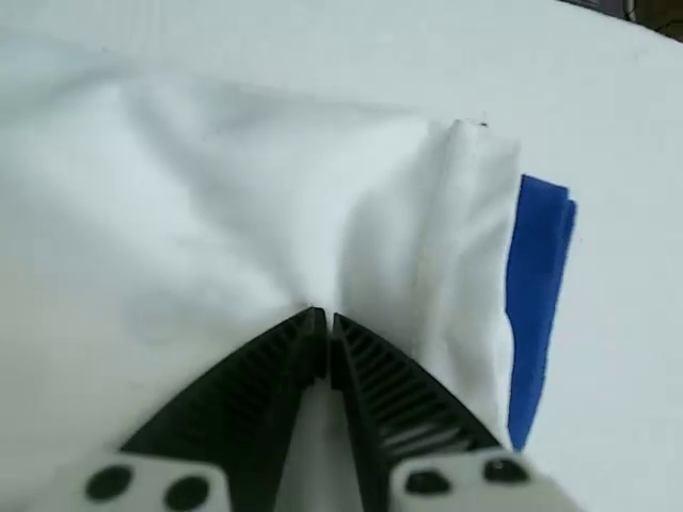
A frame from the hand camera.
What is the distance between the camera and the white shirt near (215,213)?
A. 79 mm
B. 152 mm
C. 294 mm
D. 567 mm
B

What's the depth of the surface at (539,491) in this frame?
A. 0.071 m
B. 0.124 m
A

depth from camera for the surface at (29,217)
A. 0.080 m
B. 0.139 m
B

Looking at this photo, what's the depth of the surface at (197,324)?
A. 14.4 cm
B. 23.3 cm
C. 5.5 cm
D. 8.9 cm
A

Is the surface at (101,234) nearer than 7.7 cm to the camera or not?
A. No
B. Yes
A

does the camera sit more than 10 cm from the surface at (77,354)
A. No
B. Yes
B

